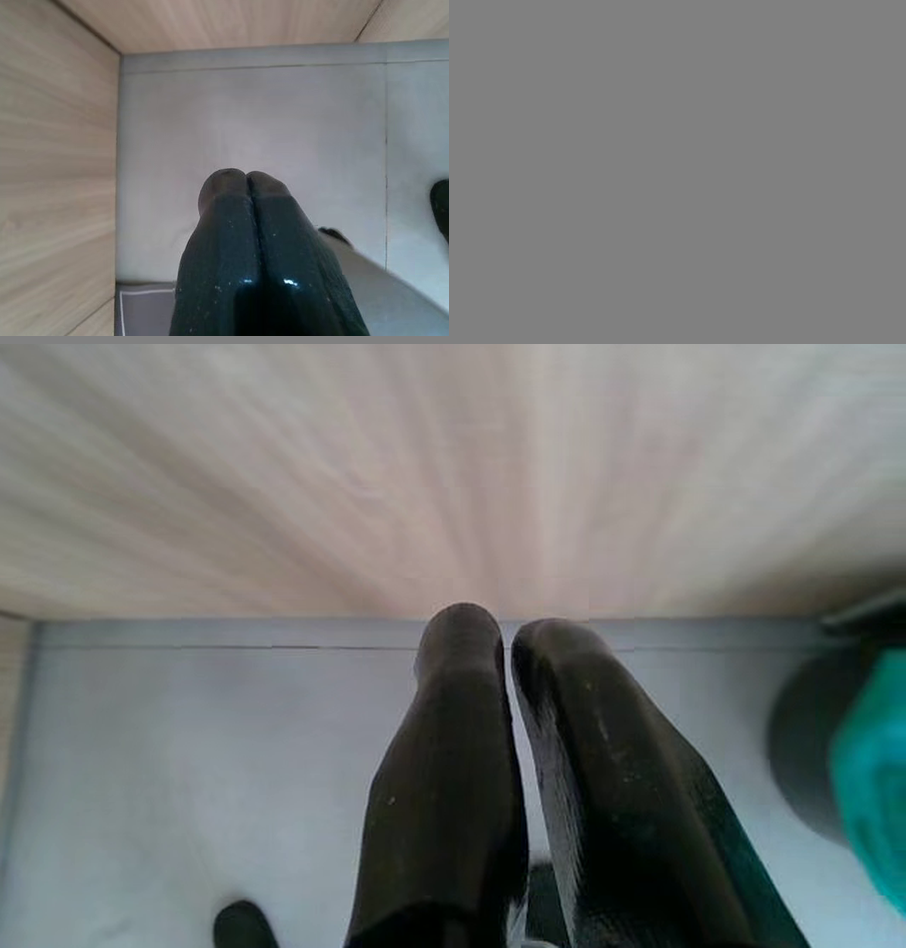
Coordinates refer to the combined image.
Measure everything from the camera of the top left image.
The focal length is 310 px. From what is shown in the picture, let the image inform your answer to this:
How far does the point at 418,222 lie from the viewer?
59.6 centimetres

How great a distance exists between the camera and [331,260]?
0.209 ft

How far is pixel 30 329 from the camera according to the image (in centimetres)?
41.1

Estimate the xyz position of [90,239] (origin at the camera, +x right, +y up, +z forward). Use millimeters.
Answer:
(-244, -129, 555)

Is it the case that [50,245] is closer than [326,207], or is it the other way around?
[50,245]

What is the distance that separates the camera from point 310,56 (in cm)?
61.7

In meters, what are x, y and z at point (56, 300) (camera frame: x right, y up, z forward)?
(-0.255, -0.201, 0.463)

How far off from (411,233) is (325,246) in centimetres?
64.2

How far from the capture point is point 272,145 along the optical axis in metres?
0.63

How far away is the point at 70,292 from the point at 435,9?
0.71m

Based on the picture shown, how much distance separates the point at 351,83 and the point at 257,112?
0.19m

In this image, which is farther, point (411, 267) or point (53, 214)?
point (411, 267)

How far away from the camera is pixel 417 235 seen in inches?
23.40

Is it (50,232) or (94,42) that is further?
(94,42)

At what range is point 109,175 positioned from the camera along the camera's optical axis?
629 millimetres

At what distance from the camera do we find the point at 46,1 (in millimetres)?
435

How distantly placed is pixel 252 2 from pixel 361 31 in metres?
0.22
